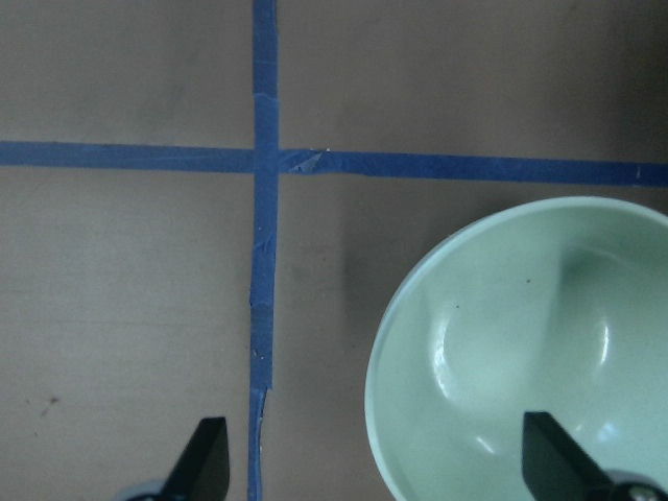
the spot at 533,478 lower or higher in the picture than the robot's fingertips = lower
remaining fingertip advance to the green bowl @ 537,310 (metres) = 0.056
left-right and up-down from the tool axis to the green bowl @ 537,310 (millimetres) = right by 76 / up by 25
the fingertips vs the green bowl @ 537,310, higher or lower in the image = lower
